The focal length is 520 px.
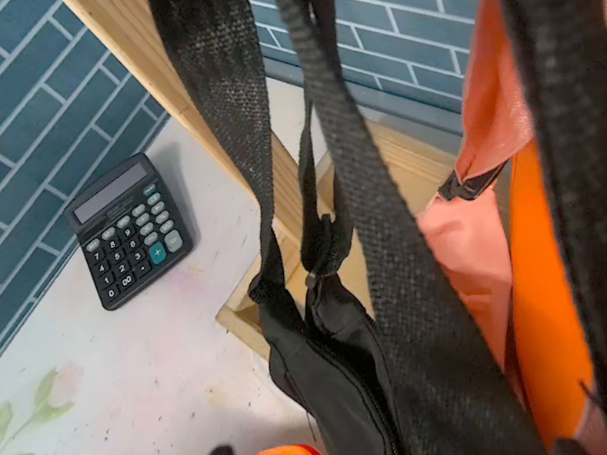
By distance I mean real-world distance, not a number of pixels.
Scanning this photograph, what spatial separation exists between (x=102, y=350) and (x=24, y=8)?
1.196ft

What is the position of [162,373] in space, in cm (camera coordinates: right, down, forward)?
(-13.8, 13.7, 57.9)

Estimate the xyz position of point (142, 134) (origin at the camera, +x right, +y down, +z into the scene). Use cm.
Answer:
(-22.4, -12.8, 78.0)

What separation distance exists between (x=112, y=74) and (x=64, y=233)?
208 mm

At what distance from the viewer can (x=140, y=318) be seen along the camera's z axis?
0.618m

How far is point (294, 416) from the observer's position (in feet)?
1.651

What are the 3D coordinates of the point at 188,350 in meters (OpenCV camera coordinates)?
(-0.113, 0.116, 0.577)

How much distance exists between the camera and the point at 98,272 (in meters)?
0.643

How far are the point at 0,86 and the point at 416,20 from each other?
470 mm

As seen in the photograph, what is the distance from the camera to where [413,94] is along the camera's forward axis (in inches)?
23.04

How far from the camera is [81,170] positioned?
0.733 metres

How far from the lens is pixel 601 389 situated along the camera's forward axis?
0.071 meters

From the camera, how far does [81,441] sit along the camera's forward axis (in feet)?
1.926

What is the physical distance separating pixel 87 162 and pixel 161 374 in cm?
30.6

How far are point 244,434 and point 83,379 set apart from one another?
0.683 ft

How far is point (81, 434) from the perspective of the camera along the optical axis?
1.937 ft

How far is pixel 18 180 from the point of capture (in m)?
0.681
